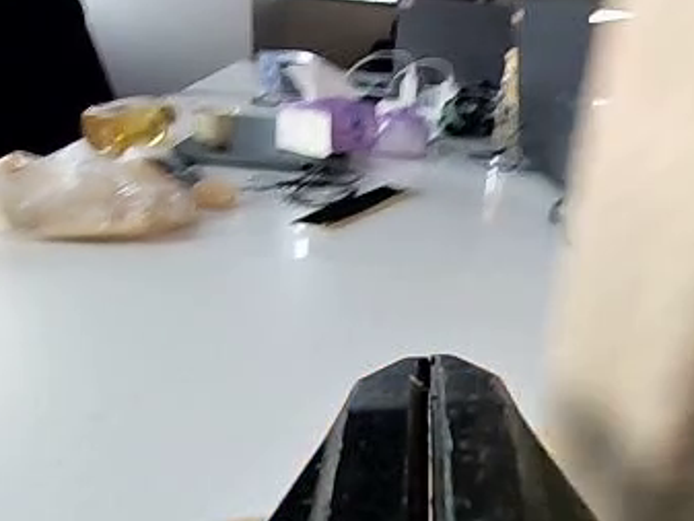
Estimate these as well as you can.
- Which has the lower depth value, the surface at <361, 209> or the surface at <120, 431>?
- the surface at <120, 431>
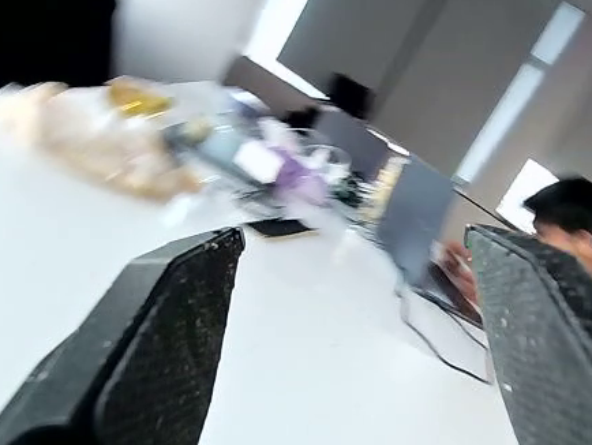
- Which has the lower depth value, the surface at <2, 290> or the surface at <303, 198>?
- the surface at <2, 290>
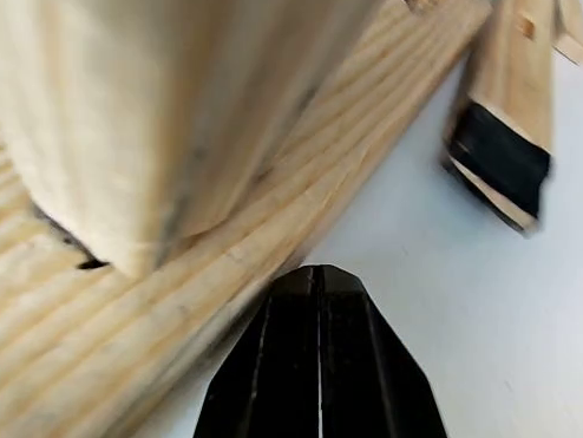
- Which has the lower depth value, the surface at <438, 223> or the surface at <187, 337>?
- the surface at <187, 337>
